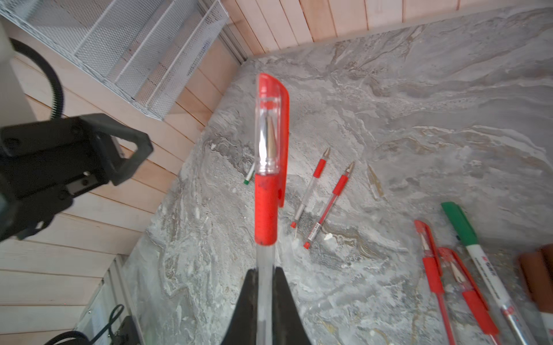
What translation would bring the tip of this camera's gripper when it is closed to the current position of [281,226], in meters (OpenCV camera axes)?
(0.031, 0.037, 0.221)

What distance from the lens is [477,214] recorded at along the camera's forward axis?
0.644 feet

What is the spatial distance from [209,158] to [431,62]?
480 millimetres

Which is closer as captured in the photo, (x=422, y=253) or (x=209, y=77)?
(x=422, y=253)

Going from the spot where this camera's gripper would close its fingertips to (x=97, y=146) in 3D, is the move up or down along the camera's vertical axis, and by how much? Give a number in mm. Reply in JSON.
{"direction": "up", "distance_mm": 70}

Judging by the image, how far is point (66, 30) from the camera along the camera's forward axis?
39.5 centimetres

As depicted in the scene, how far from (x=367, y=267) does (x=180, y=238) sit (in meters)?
0.388

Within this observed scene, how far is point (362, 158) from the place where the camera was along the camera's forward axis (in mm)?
287

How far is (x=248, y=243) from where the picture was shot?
1.106 feet

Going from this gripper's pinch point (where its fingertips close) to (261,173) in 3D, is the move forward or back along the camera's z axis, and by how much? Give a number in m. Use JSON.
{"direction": "back", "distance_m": 0.017}

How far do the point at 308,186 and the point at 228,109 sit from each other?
0.374 m

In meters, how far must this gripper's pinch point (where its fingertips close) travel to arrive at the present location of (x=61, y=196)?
0.183

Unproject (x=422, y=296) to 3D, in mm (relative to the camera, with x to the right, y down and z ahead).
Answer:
(161, 120, 193)

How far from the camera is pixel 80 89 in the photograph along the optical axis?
45.5cm

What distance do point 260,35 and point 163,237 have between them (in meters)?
0.607

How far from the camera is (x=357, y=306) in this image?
0.717 ft

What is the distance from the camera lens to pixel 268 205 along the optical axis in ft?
0.259

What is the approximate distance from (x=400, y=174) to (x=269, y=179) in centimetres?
24.7

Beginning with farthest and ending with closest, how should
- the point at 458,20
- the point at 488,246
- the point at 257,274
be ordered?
the point at 458,20, the point at 488,246, the point at 257,274

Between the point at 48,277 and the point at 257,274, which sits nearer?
the point at 257,274

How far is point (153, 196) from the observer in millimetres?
621

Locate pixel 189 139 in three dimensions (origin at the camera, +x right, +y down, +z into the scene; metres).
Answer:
(-0.250, -0.098, 0.658)

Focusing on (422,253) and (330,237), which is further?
(330,237)

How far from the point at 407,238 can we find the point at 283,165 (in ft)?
0.733

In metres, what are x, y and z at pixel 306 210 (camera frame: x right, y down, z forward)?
(0.068, 0.060, 0.303)

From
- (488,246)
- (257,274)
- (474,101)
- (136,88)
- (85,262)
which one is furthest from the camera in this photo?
(85,262)

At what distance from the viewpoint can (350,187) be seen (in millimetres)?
279
